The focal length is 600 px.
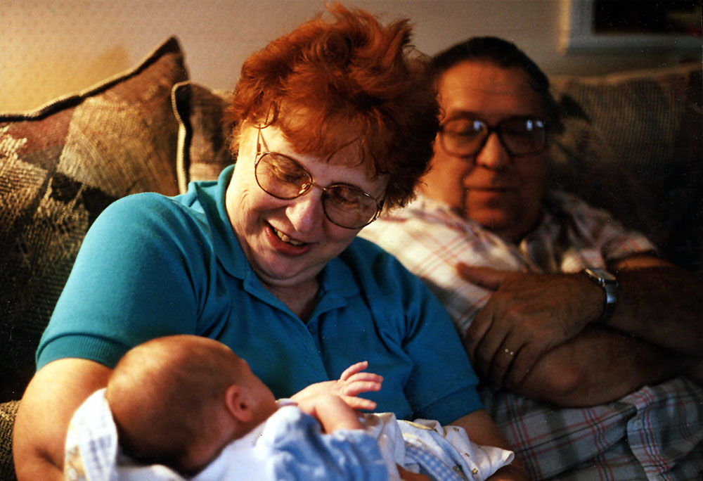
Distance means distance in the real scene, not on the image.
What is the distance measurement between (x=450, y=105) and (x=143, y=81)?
579mm

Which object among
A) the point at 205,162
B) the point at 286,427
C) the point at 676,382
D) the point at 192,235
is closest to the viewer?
the point at 286,427

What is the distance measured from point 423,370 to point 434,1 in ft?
2.14

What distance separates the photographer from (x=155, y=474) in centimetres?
56

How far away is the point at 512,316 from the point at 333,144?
1.76 ft

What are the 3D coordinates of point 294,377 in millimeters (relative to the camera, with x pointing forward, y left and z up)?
(792, 75, -179)

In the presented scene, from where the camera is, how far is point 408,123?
35.6 inches

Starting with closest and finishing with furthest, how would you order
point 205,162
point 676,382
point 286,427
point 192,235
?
point 286,427, point 192,235, point 205,162, point 676,382

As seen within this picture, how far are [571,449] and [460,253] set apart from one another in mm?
426

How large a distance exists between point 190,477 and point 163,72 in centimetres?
63

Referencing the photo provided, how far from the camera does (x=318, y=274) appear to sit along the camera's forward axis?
0.99 meters

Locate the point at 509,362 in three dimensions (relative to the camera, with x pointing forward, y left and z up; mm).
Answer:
(1137, -297, -230)

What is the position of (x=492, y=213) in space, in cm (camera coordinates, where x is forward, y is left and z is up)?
(129, -30, 6)

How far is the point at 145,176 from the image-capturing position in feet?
3.07

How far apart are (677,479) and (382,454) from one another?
29.7 inches

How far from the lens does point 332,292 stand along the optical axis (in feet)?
3.12

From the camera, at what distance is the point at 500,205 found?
128 centimetres

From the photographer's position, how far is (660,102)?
1.33 metres

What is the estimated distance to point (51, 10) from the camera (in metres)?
0.86

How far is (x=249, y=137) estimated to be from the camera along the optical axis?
875 millimetres

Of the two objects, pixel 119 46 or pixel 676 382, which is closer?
pixel 119 46

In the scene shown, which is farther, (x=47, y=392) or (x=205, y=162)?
(x=205, y=162)

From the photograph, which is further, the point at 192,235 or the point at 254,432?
the point at 192,235
